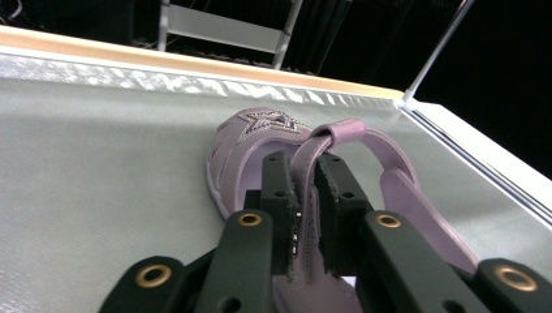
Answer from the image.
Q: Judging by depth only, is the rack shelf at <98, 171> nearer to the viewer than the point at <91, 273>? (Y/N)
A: N
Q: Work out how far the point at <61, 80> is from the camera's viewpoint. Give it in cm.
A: 20.3 cm
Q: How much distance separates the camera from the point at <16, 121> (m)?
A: 0.162 m
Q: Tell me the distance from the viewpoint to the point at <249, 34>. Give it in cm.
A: 168.7 cm
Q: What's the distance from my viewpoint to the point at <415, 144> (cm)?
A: 31.7 cm
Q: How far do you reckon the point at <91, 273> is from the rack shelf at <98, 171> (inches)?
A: 2.4 in
